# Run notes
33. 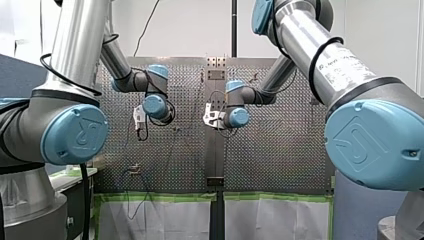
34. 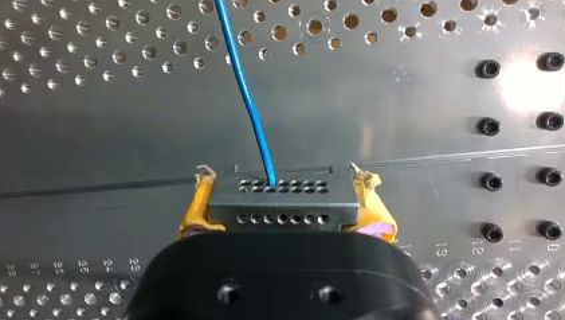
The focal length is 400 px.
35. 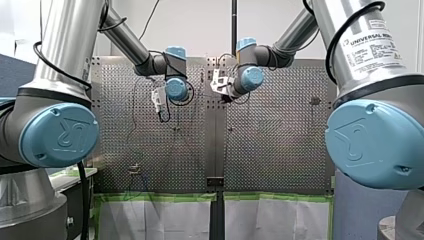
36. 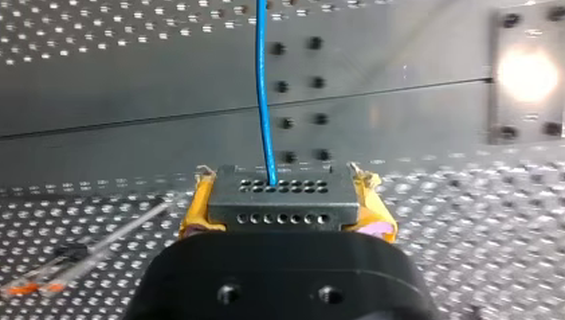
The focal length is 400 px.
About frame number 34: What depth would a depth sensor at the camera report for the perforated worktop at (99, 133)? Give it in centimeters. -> 26.0 cm
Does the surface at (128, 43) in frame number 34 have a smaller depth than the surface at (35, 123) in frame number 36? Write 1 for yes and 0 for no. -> 1
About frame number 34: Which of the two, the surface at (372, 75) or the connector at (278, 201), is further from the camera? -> the surface at (372, 75)
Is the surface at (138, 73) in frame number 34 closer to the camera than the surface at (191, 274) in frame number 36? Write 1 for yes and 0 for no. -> 0
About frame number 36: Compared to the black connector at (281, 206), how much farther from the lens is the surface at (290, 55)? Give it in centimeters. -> 21.8 cm
